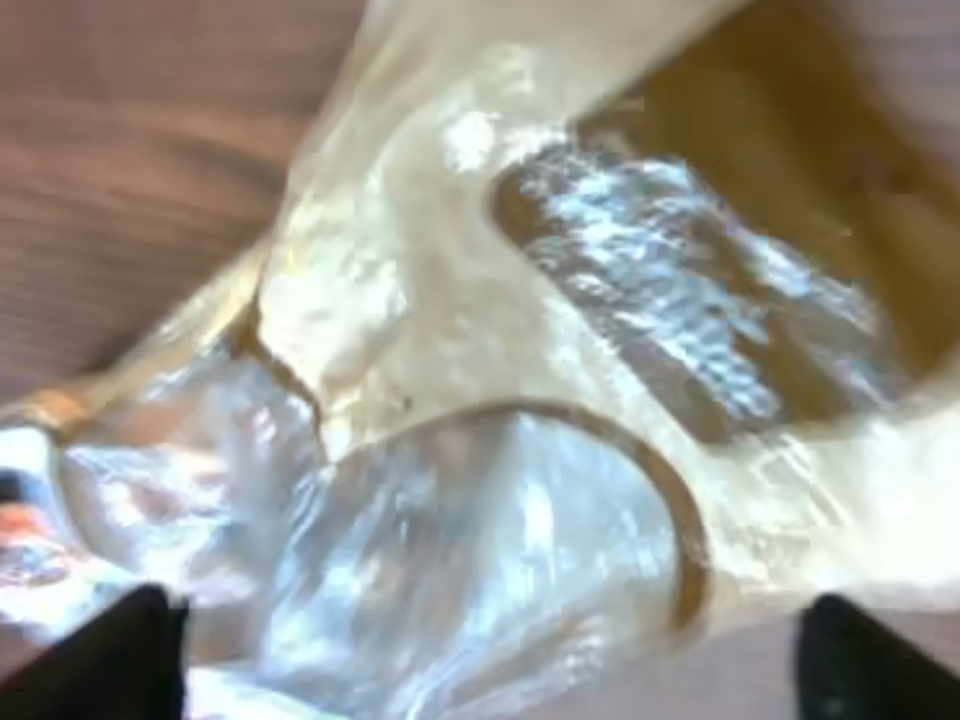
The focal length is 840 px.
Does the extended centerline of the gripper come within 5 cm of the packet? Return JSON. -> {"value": true}
